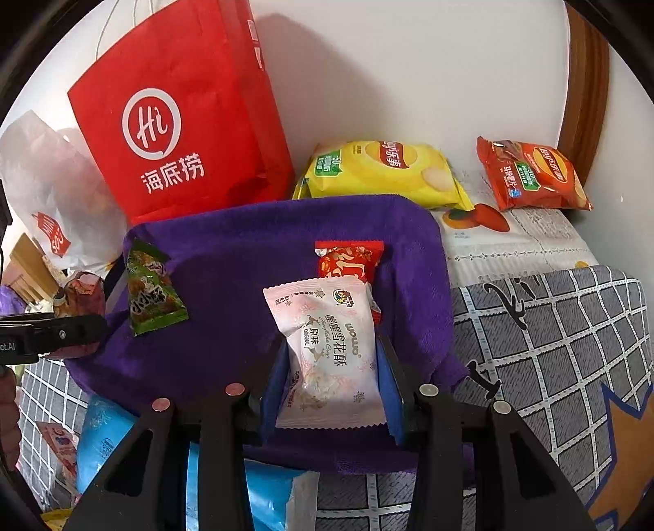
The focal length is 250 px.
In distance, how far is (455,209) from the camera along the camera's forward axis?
0.828 ft

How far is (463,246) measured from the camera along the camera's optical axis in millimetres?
211

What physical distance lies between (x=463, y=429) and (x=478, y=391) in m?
0.084

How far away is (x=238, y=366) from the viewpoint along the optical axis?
160 mm

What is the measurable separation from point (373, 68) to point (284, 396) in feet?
1.114

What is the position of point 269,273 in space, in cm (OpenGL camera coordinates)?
(-5.4, 0.4, -21.1)

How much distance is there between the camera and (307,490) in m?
0.083

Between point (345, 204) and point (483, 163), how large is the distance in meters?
0.216

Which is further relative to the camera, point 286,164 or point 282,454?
point 286,164

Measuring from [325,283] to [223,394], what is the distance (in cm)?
7.1

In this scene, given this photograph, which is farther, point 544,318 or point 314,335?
point 544,318

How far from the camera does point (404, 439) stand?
6.4 cm

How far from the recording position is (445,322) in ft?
0.417

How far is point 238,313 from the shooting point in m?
0.191

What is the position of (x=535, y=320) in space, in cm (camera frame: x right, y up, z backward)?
(15.7, -3.3, -14.6)

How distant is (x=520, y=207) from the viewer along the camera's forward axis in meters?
0.245

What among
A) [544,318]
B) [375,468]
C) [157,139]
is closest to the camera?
[375,468]

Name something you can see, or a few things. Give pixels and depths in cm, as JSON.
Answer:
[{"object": "pale pink nougat packet", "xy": [331, 351], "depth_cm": 9.7}, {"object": "small red packet", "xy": [350, 262], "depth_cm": 18.2}, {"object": "yellow chip bag", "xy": [384, 172], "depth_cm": 23.9}, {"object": "red paper bag", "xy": [176, 123], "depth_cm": 17.4}, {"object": "orange chip bag", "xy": [531, 176], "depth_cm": 22.5}, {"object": "purple cloth", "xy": [245, 266], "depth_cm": 22.2}]
